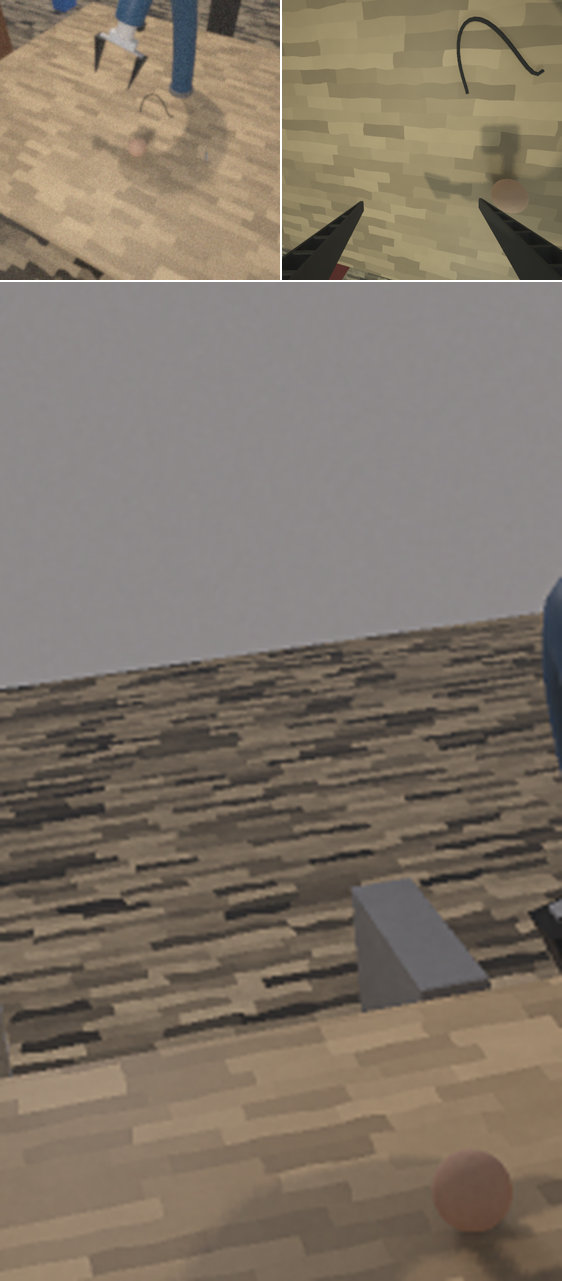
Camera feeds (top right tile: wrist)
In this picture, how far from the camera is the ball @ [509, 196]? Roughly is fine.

252 millimetres

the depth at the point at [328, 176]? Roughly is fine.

397 millimetres

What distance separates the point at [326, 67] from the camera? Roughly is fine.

320 millimetres

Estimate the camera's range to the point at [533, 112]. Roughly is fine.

261 millimetres

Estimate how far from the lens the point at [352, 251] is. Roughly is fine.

452 millimetres

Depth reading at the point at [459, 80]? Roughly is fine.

272 millimetres

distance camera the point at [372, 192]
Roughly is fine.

379 millimetres

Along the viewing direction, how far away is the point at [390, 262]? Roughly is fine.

429 millimetres

